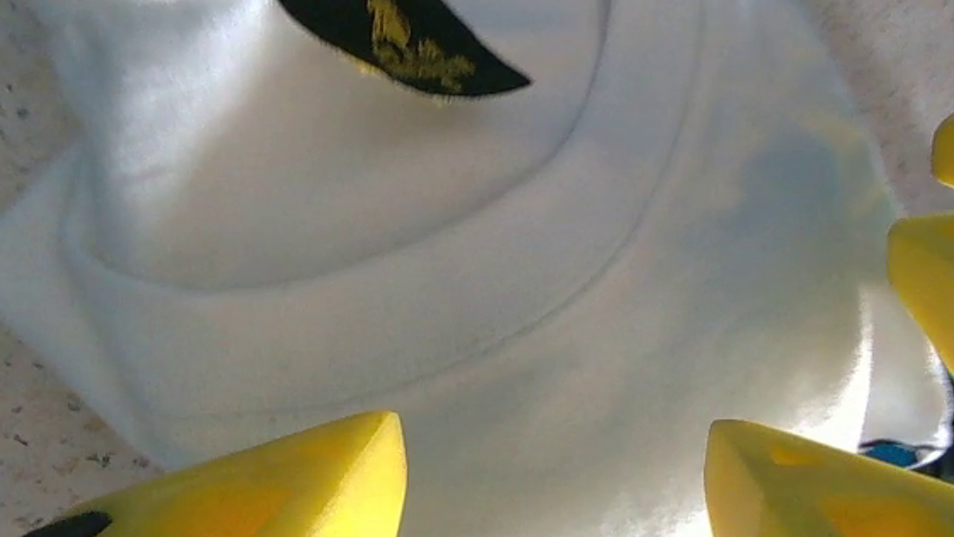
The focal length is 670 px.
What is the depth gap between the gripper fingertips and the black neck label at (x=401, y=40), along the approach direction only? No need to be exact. approx. 6 centimeters
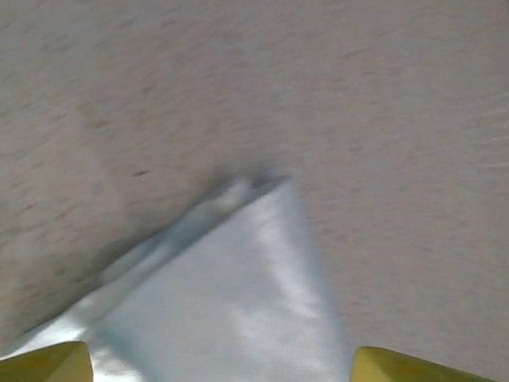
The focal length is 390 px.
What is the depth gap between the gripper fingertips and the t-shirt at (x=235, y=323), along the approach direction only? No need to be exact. approx. 12 centimeters
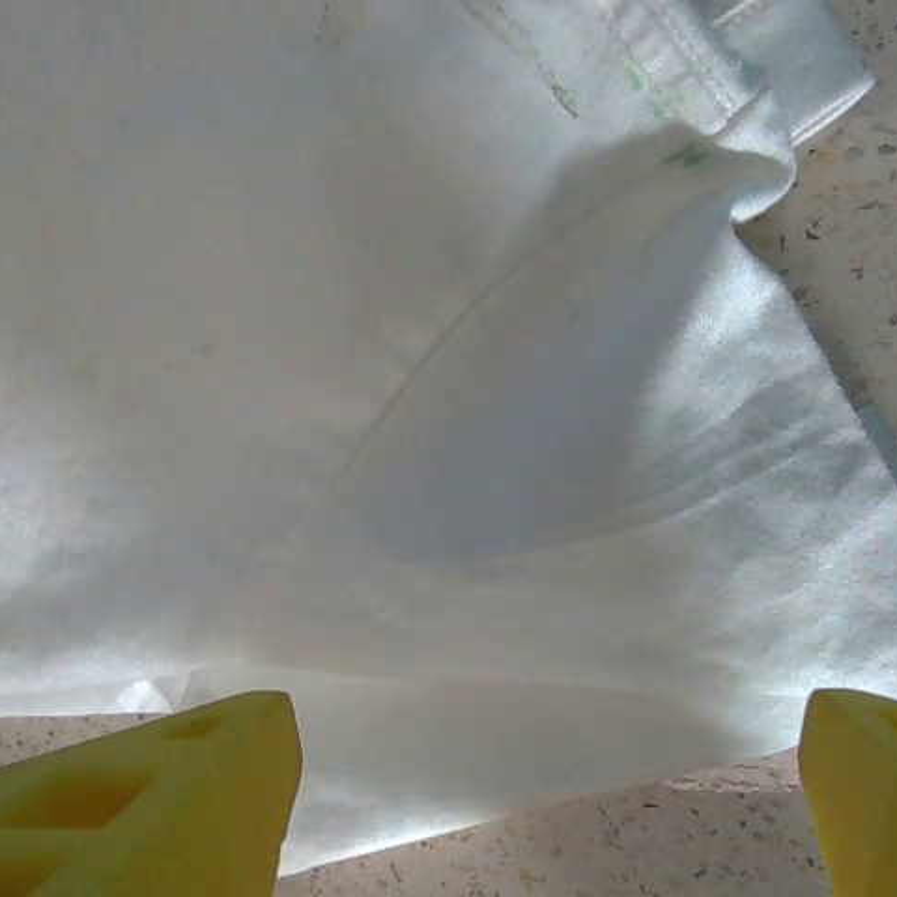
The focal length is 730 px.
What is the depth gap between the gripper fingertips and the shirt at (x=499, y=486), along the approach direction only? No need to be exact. approx. 9 centimeters
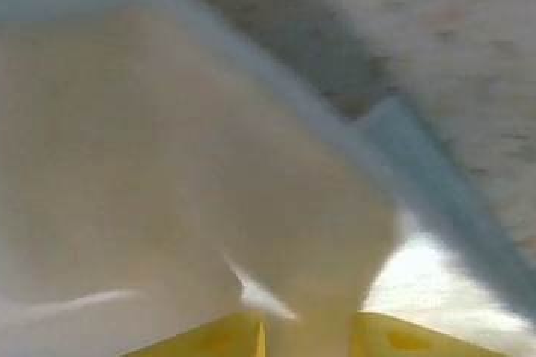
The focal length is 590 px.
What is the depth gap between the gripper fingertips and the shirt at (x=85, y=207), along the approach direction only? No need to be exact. approx. 2 centimeters
